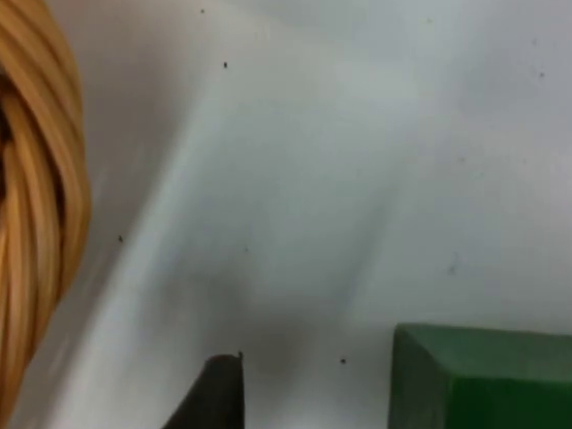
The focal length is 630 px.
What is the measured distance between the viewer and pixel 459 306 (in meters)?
0.14

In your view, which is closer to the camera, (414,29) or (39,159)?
(39,159)

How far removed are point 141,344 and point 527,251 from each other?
9.0cm

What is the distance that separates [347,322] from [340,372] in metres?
0.01

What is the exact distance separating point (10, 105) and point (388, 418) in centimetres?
10.2

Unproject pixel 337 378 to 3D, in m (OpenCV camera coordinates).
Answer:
(0.012, 0.037, 0.143)

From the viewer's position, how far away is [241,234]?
14.4 centimetres

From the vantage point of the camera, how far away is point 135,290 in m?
0.14

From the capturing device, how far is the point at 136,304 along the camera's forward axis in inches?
5.64

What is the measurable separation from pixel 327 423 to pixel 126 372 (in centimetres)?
4.7

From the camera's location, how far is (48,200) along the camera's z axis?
0.08 meters

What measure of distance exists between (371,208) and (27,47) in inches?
3.36

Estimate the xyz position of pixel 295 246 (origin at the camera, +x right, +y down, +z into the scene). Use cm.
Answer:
(0.2, 0.7, 14.4)

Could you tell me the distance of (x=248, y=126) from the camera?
0.14 metres

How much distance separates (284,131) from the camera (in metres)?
0.14

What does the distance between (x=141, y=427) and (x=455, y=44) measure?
0.369 feet

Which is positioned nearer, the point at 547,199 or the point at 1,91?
the point at 1,91

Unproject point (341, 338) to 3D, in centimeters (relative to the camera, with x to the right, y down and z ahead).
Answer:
(1.3, 2.8, 14.3)

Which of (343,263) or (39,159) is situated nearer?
(39,159)

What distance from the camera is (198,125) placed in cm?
14.5

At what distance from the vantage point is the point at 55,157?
0.08 m
